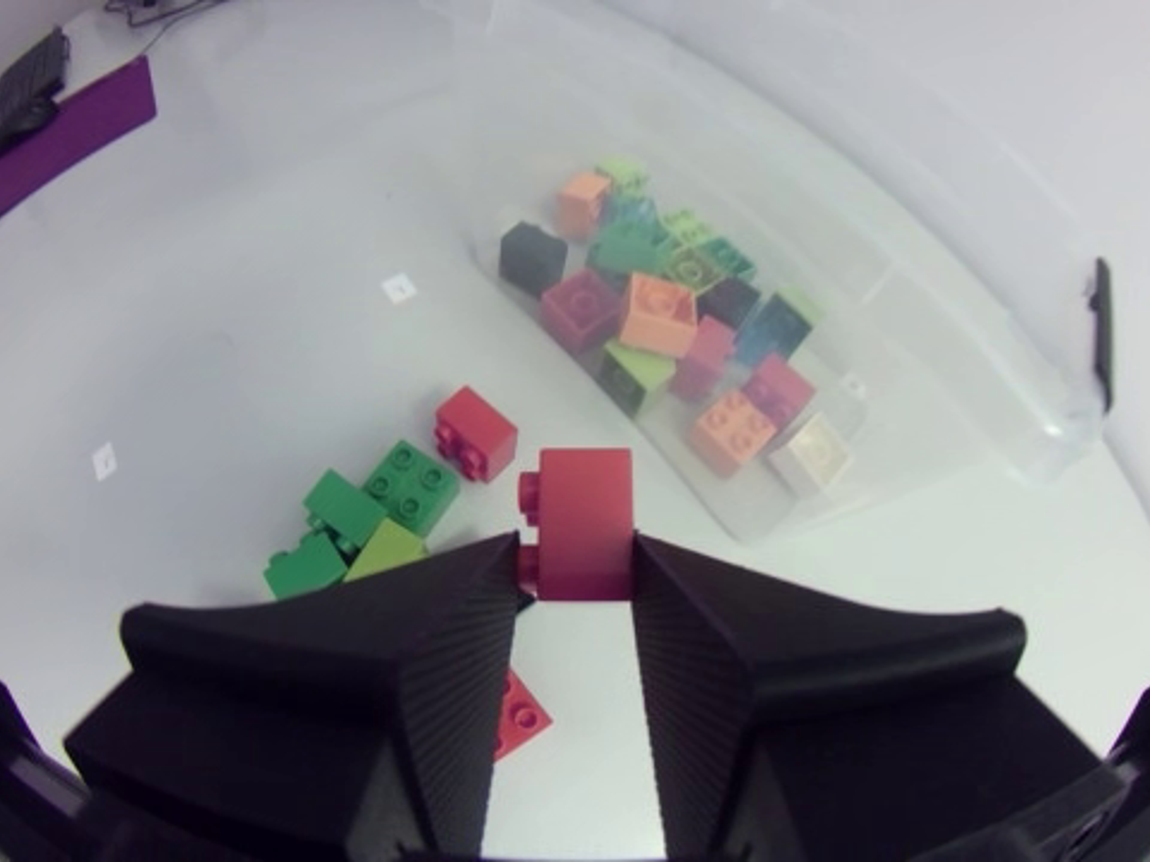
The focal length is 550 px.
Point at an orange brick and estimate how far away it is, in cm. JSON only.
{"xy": [734, 429], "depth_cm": 20.0}
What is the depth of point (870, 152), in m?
0.23
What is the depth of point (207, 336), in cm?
25.6
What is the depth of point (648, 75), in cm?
12.2
